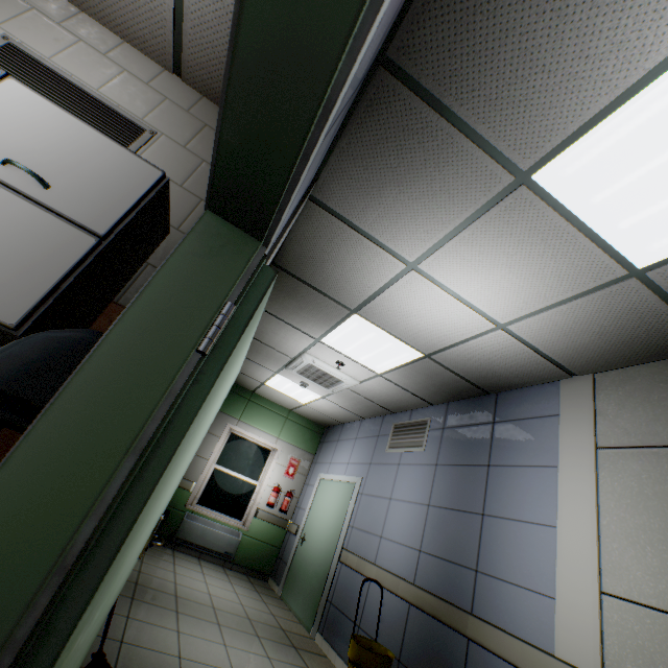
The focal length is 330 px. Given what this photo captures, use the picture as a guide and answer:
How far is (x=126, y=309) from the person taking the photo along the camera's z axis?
3.12 feet

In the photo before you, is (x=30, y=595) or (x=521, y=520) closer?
(x=30, y=595)

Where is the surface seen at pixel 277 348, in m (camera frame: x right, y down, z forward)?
(-0.87, 0.22, 5.11)

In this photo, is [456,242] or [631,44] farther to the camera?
[456,242]

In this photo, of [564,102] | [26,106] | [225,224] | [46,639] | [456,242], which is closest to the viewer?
[46,639]

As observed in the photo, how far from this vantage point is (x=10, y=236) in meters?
1.06

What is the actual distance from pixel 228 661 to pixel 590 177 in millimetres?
4716

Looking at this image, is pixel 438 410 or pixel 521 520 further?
pixel 438 410

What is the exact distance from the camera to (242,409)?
299 inches

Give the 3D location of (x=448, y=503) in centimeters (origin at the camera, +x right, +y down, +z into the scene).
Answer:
(129, 191, 377)

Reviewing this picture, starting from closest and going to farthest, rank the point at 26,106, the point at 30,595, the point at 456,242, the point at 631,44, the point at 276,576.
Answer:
the point at 30,595, the point at 26,106, the point at 631,44, the point at 456,242, the point at 276,576

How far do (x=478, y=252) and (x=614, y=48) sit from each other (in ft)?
3.88

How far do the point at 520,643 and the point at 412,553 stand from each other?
58.4 inches

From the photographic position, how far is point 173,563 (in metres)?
5.41

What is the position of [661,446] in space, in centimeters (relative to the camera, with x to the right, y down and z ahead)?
(233, 80, 238)

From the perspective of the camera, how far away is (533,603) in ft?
8.42

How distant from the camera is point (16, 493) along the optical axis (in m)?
0.70

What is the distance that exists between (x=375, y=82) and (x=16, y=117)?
1.53 m

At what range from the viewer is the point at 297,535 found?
656 cm

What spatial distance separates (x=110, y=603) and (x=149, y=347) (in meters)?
1.36

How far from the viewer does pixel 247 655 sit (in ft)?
11.0

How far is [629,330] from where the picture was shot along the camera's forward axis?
2.49 m

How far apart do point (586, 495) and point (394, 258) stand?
7.83 ft
